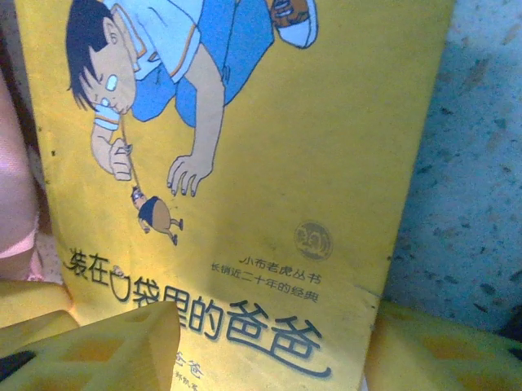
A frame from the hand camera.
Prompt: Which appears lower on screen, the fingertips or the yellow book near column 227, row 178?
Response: The fingertips.

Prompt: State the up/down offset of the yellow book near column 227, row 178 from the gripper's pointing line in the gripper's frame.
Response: 0.038 m up.

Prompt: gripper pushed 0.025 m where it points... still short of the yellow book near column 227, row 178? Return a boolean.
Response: False

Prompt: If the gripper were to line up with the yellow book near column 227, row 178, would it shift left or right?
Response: Left.

